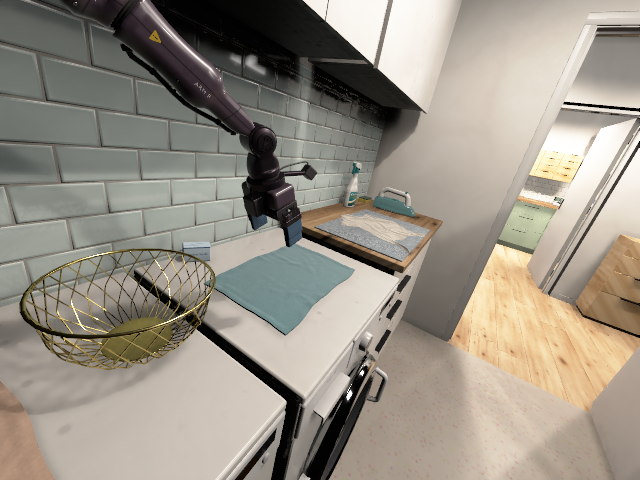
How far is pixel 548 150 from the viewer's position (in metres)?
4.663

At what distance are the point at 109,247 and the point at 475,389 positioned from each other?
200.4cm

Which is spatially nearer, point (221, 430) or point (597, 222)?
point (221, 430)

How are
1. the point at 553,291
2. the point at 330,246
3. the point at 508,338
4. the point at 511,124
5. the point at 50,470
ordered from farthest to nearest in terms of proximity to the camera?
the point at 553,291
the point at 508,338
the point at 511,124
the point at 330,246
the point at 50,470

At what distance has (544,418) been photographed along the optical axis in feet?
5.004

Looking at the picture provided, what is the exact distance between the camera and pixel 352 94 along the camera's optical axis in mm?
1372

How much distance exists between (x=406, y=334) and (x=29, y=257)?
6.699 ft

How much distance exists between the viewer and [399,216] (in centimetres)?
165.0

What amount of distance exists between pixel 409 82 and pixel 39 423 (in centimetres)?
149.1

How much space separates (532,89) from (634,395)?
5.588 ft

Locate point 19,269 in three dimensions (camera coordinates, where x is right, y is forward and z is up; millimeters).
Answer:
(-613, 533, -60)

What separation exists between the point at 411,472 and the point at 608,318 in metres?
2.985

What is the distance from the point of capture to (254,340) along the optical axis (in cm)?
54.9

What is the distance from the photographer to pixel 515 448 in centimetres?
132.6

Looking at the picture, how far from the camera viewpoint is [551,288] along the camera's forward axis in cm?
318.0

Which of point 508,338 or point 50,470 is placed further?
point 508,338

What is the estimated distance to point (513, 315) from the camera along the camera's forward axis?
2.566 metres

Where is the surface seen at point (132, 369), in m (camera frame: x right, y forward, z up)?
(-0.316, 0.441, -0.218)

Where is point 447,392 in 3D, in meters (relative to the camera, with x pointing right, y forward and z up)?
(0.764, 1.567, -0.914)

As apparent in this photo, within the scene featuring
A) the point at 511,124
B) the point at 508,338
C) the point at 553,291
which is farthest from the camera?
the point at 553,291

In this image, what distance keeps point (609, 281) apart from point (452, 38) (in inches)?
112.00

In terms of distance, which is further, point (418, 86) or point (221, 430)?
point (418, 86)

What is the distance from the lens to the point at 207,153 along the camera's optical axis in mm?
796
